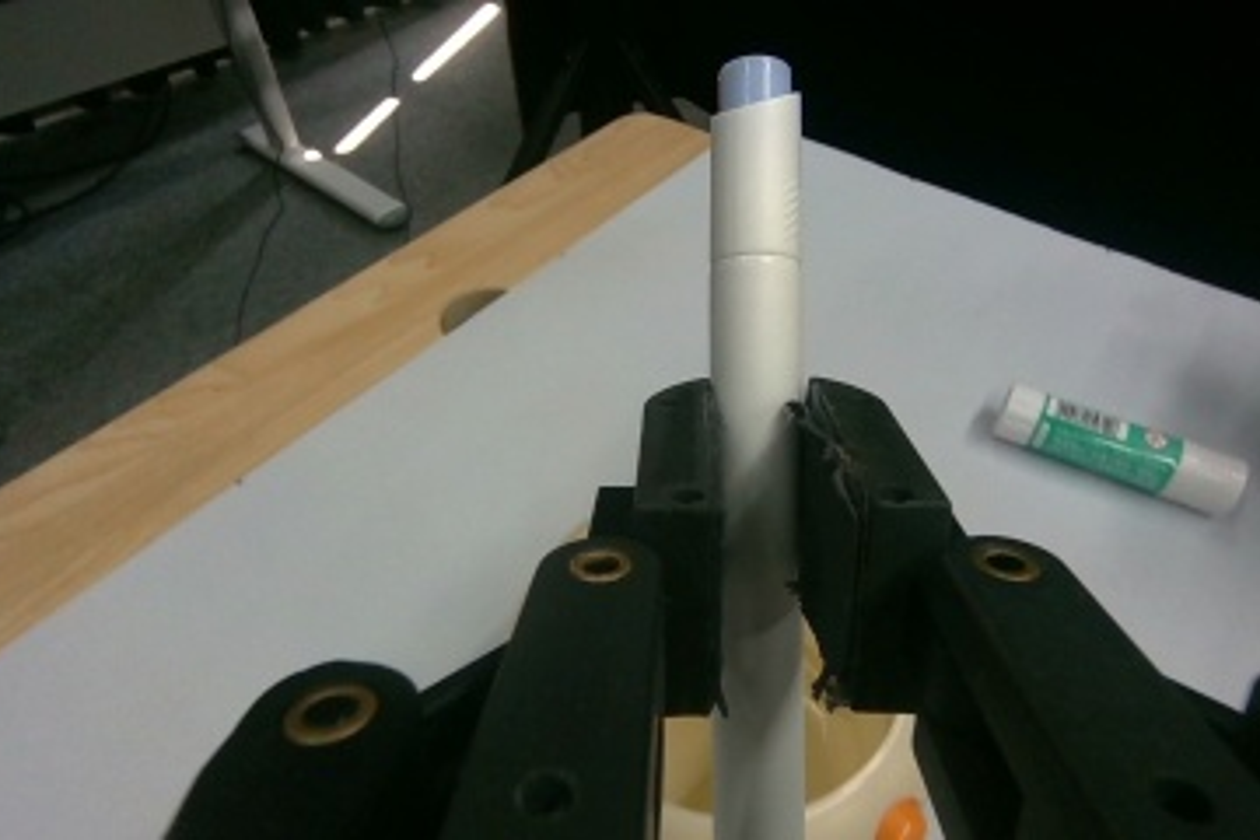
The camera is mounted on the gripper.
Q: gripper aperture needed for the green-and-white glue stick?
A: Maybe 2.3 cm.
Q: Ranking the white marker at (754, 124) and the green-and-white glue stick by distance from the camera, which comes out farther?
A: That would be the green-and-white glue stick.
